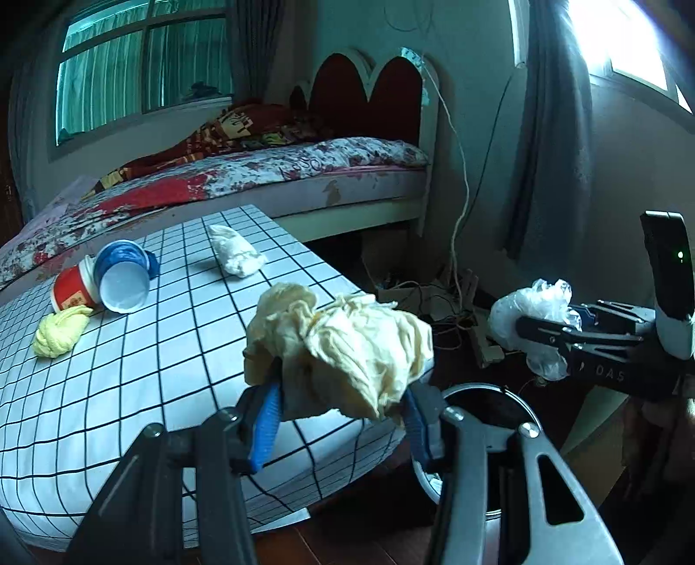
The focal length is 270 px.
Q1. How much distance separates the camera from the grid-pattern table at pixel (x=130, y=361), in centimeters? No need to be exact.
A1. 19

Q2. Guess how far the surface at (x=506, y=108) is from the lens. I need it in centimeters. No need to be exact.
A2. 49

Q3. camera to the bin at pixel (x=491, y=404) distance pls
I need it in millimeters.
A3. 393

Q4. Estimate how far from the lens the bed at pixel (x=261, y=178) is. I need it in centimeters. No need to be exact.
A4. 60

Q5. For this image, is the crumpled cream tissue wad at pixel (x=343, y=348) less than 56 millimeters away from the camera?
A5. nope

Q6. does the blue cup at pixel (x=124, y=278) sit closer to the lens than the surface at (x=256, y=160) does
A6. yep

